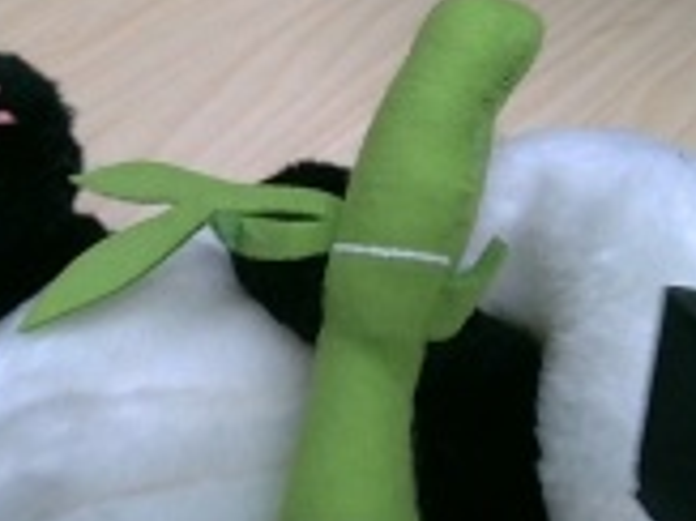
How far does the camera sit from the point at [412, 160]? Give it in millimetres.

127

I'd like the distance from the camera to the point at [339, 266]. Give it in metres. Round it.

0.13

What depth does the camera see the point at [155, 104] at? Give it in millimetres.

311

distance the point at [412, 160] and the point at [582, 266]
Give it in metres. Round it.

0.04

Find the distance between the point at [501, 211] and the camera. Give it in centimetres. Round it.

17

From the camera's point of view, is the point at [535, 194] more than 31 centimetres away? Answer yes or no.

no

